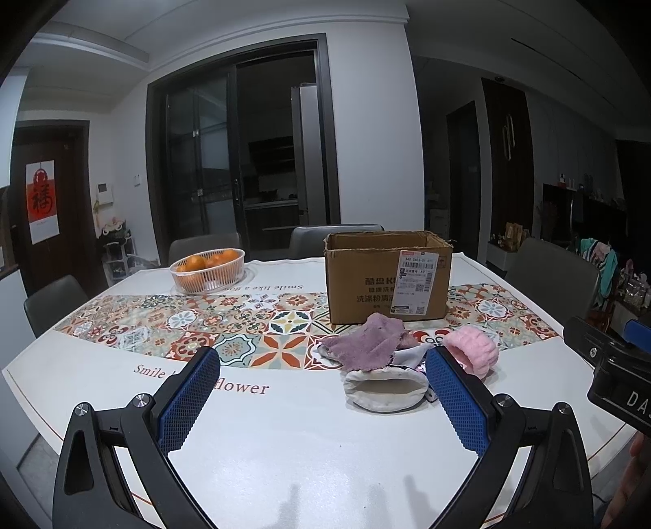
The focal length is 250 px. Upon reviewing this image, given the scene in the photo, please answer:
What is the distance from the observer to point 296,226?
11.596ft

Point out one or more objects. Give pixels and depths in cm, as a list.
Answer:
- white table [325,455]: 22.3 cm

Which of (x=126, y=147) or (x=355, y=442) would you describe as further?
(x=126, y=147)

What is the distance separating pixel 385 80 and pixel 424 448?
188.0cm

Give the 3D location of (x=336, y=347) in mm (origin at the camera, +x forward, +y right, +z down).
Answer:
(367, 21, 106)

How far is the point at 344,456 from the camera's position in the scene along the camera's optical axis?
22.0 centimetres

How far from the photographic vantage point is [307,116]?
157.3cm

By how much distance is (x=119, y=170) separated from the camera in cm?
156.6

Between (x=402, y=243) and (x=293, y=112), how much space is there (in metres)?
1.68

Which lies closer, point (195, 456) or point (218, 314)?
point (195, 456)

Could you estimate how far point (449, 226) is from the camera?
342.5 centimetres

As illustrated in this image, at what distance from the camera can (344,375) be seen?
0.35 m

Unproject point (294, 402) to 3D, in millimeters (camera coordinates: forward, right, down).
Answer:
(303, -37, 168)

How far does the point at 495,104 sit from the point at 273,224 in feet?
11.14

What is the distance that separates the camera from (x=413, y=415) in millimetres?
262

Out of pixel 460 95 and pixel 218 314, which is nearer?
pixel 218 314

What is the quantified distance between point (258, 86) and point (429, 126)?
252.0cm

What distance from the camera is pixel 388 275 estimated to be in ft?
1.42
